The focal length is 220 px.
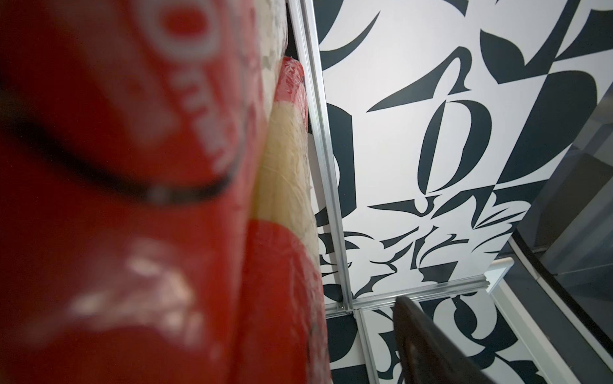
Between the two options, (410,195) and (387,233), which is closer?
(410,195)

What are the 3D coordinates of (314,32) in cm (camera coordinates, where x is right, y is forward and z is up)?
(1.1, 28.8, 20.0)

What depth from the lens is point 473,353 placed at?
0.700 meters

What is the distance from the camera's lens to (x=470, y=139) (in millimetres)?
427

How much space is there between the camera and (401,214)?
0.559 meters

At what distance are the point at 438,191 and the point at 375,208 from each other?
149 millimetres

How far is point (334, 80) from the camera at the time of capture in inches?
13.52

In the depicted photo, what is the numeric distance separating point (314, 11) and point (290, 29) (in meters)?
0.038

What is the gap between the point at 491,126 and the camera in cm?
41.1

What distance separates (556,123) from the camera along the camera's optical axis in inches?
16.39

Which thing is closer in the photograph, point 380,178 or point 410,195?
point 380,178

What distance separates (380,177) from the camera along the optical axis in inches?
18.74

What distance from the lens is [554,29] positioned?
31.1cm

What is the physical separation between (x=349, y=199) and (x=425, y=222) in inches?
9.38

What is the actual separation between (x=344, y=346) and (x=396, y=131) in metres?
0.720

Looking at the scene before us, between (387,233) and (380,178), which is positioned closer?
(380,178)

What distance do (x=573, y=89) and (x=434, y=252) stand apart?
478mm

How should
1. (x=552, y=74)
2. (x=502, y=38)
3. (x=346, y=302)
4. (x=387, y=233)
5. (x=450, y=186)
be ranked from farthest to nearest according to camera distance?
(x=346, y=302) > (x=387, y=233) > (x=450, y=186) > (x=552, y=74) > (x=502, y=38)

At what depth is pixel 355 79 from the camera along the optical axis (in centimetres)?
34.3

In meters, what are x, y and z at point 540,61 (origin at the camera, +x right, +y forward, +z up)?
(0.384, 0.339, 0.200)

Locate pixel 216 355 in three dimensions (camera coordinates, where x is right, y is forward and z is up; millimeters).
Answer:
(-20, 50, -33)

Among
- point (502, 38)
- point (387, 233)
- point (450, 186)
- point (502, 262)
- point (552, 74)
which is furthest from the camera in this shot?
point (502, 262)

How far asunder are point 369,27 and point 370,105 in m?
0.108
